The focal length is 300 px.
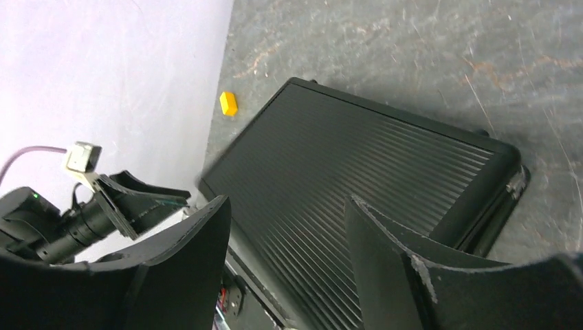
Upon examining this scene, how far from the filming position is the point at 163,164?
82.8cm

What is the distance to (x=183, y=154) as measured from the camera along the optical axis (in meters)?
0.853

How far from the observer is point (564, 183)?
0.232 meters

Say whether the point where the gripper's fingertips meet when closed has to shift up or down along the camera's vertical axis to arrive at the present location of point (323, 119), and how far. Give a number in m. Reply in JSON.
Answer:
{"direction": "up", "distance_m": 0.069}

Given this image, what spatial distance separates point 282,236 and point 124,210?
264mm

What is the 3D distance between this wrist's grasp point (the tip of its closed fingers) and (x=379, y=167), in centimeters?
13.6

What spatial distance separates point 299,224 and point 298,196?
3.0 cm

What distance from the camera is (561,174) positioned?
0.234 metres

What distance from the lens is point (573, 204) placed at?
227mm

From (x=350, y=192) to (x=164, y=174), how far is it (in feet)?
2.310

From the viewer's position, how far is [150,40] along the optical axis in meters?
0.726

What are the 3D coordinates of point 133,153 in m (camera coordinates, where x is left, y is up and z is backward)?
(0.413, 0.033, -0.776)

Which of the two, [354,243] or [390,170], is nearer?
[354,243]

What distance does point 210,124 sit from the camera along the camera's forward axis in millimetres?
863

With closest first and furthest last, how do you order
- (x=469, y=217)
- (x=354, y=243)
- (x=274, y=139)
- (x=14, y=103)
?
(x=354, y=243), (x=469, y=217), (x=274, y=139), (x=14, y=103)

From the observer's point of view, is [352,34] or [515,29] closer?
[515,29]

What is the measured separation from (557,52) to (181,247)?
316mm

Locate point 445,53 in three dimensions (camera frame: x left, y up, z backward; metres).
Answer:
(-0.164, 0.120, -0.312)

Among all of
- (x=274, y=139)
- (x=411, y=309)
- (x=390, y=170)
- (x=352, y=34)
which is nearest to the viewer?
(x=411, y=309)

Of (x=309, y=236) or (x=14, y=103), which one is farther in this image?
(x=14, y=103)

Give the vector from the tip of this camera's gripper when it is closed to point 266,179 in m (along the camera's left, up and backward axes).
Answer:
(0.026, 0.001, -0.196)

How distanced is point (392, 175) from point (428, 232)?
58 millimetres

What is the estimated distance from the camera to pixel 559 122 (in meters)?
0.237

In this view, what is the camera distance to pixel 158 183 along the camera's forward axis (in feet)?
2.736

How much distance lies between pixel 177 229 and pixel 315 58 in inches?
17.11

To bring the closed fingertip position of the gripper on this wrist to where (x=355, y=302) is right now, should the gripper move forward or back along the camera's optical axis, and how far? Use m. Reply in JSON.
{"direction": "forward", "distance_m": 0.069}

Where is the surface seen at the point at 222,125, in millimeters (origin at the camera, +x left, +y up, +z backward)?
(168, 101, -736)
